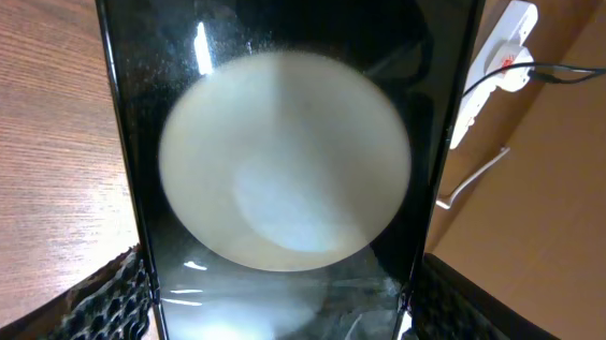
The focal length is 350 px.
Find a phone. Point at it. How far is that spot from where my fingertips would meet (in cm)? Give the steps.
Where the fingertips would meet: at (283, 270), depth ≈ 9.5 cm
Phone: at (304, 48), depth ≈ 7.3 cm
Ahead = object depth − fingertip depth = 7.3 − 9.5 = -2.2 cm
Right of the fingertips ≈ 0.5 cm
Down from the fingertips ≈ -5.4 cm
Total distance = √(ahead² + right² + down²) = √((-2.2)² + 0.5² + (-5.4)²) = 5.9 cm
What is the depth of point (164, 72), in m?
0.073
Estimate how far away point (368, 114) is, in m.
0.077
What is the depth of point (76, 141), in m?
0.193
